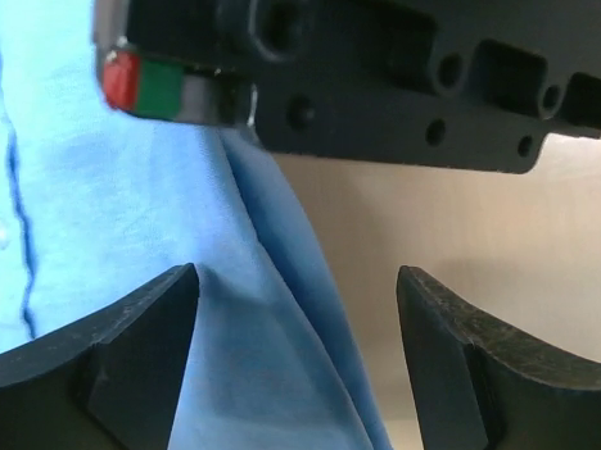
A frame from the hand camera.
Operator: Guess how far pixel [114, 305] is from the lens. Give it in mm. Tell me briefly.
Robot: Pixel [114, 305] is at a depth of 111 mm.
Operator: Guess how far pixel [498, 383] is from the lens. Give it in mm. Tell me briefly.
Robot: Pixel [498, 383] is at a depth of 69 mm.
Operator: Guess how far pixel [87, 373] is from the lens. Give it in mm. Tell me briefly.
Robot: Pixel [87, 373] is at a depth of 83 mm.
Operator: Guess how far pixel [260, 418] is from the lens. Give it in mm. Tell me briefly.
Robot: Pixel [260, 418] is at a depth of 163 mm.
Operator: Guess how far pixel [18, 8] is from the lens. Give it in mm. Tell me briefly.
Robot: Pixel [18, 8] is at a depth of 181 mm.
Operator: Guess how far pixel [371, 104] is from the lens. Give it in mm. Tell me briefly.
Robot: Pixel [371, 104] is at a depth of 55 mm.
